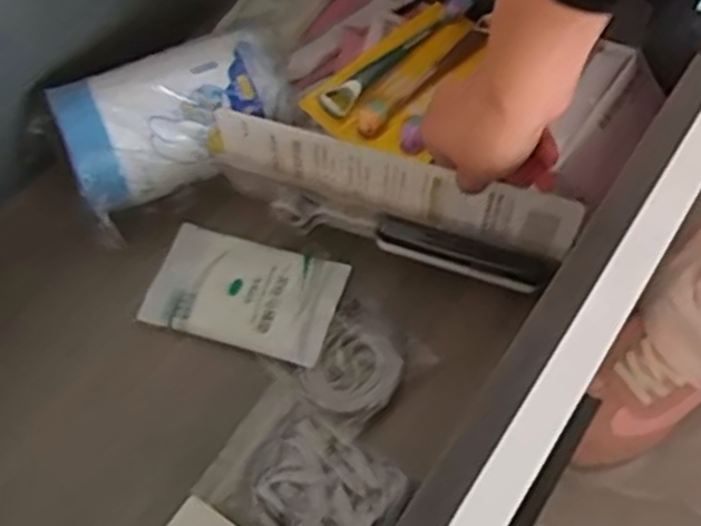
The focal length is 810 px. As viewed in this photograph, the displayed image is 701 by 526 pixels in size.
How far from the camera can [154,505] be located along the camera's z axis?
0.478 metres

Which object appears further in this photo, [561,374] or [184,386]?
[184,386]

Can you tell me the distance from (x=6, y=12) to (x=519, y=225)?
1.096 ft

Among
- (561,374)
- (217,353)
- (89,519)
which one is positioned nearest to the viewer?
(561,374)

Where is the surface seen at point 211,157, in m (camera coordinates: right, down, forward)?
(-0.092, -0.069, 0.535)

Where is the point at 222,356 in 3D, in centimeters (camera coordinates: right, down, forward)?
(-8.2, 6.0, 52.1)

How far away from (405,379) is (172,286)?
0.544 feet

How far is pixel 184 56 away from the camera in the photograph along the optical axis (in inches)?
20.87

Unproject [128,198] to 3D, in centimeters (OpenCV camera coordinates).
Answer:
(-14.3, -4.1, 52.6)

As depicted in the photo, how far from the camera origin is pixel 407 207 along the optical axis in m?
0.520

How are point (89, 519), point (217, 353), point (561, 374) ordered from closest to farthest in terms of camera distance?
1. point (561, 374)
2. point (89, 519)
3. point (217, 353)

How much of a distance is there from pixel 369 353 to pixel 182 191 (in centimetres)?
17.0

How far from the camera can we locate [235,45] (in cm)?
54.2

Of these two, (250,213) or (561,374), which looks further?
(250,213)

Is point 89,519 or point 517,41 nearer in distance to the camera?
point 517,41

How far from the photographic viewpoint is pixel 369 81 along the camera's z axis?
1.805ft

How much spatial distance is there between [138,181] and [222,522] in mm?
216

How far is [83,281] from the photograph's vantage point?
1.793 ft

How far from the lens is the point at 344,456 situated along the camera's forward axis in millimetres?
486

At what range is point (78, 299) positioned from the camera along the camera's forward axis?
0.543 meters

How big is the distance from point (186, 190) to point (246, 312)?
0.098m

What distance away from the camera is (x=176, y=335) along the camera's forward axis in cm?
52.5

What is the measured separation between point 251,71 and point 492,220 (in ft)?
0.599
